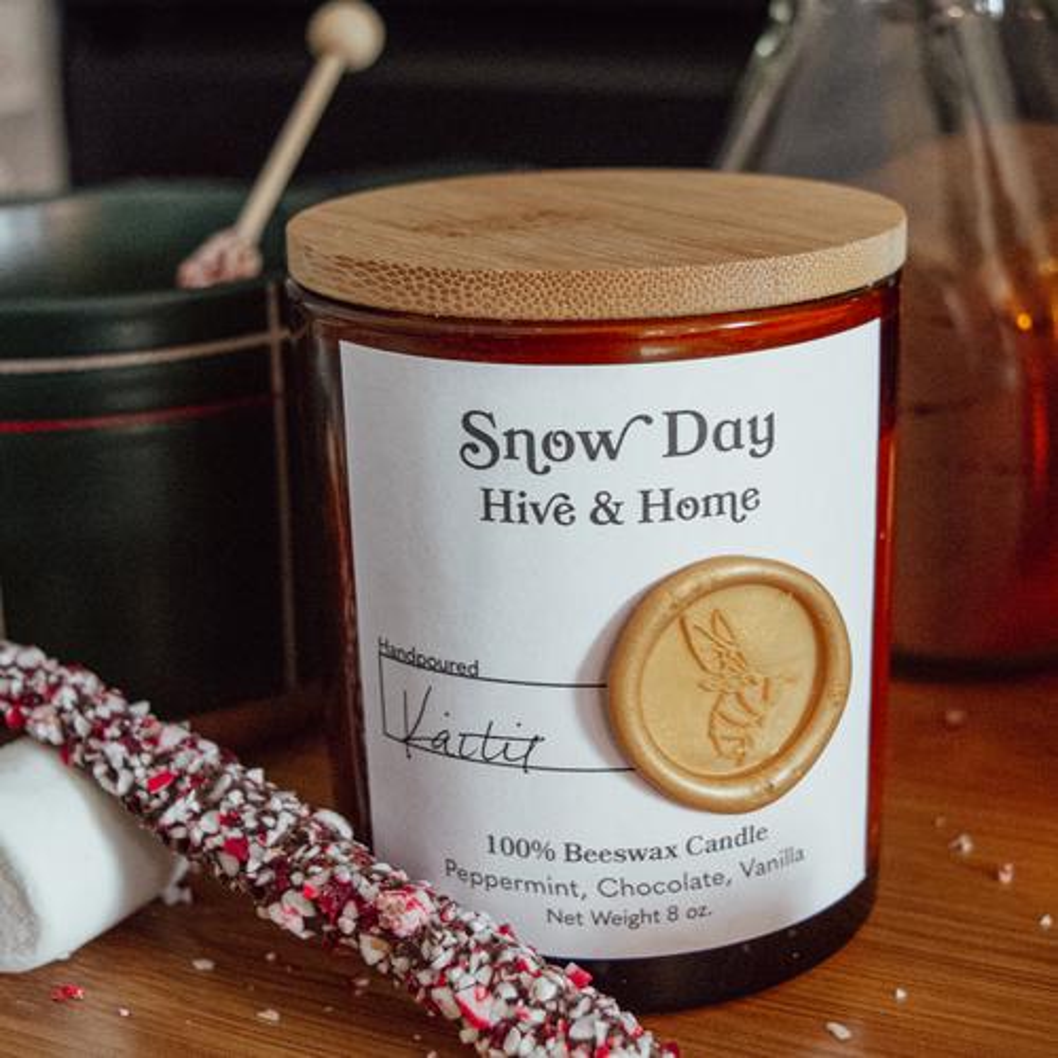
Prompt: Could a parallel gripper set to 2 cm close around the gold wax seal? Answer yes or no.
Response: no

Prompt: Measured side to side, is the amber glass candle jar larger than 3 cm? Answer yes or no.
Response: yes

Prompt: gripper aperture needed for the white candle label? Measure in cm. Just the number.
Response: 7.7

